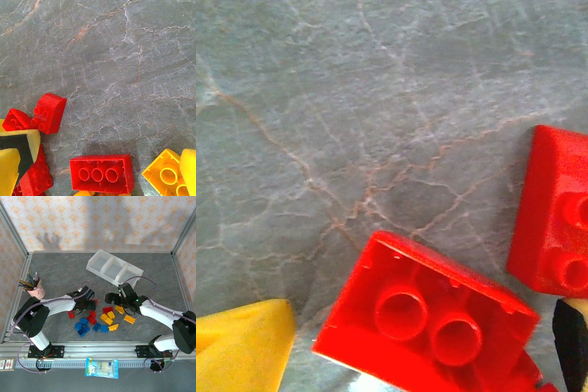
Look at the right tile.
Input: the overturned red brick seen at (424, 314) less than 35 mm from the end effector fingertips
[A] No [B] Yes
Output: B
